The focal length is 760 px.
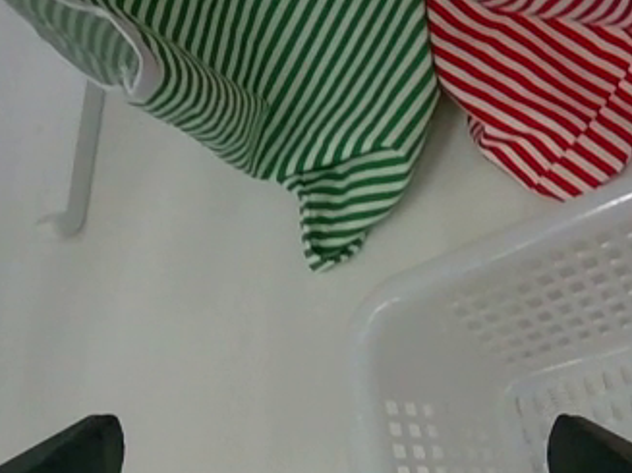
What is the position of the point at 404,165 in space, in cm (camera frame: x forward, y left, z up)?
(44.7, -5.2, 4.0)

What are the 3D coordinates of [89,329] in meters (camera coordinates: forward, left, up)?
(0.607, 0.181, -0.075)

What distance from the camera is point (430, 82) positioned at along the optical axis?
1.427 feet

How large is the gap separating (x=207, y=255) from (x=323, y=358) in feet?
0.438

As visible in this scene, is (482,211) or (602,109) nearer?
(602,109)

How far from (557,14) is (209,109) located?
6.58 inches

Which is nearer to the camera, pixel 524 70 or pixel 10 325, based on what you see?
pixel 524 70

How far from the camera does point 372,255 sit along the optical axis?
480mm

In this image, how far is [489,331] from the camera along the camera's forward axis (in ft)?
1.175

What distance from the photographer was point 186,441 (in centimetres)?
51.7

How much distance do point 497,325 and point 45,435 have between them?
407 millimetres

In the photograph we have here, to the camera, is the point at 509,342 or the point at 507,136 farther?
the point at 507,136

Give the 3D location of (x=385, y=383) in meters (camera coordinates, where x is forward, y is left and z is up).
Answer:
(0.342, -0.032, -0.068)

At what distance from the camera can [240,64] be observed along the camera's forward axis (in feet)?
1.442

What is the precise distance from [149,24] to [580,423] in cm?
30.6

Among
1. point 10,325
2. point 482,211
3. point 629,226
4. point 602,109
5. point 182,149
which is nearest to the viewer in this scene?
point 629,226

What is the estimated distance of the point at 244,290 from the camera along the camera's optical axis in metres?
0.530

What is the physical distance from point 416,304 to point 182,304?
0.262m

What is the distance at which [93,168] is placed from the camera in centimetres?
66.5

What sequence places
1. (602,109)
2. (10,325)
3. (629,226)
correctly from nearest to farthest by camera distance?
(629,226), (602,109), (10,325)

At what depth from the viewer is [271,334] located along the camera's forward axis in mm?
505

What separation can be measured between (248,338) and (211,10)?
0.215 meters

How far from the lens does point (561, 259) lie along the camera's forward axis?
319 millimetres
